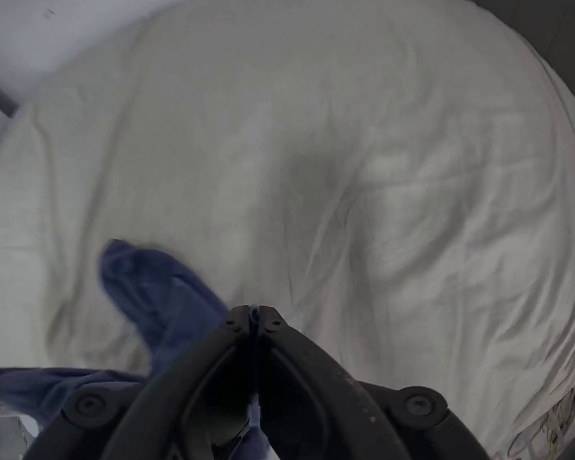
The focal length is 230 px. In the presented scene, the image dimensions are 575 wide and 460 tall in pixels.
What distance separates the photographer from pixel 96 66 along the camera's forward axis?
14.75 inches

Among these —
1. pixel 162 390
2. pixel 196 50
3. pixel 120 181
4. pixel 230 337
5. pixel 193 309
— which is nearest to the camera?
pixel 162 390

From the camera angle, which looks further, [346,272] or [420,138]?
[420,138]

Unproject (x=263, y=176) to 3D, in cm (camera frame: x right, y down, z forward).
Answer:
(-2.4, -5.6, 23.6)

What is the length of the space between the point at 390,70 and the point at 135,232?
40.6 cm

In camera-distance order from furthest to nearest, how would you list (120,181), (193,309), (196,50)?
(196,50), (120,181), (193,309)

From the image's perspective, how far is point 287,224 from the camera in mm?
223

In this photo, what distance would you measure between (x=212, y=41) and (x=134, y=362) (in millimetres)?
522

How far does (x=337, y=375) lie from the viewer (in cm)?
6.2

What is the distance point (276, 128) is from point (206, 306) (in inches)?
8.03

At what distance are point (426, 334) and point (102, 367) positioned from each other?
1.185ft

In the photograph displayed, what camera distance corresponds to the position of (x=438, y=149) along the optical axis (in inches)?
8.92

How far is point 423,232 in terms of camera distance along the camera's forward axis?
21.0 centimetres

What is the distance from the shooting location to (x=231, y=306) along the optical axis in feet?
0.682

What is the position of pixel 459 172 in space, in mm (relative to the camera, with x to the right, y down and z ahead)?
(201, -60, 218)

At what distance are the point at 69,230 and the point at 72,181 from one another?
3.44 inches

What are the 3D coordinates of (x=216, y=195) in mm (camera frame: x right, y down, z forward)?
(-75, -36, 235)

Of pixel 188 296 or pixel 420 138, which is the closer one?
pixel 188 296

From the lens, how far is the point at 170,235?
0.228 meters

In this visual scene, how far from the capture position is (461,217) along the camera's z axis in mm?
208

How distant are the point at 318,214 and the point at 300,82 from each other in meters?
0.185

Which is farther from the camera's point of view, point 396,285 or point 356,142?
point 356,142

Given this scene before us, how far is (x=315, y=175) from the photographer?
232 mm
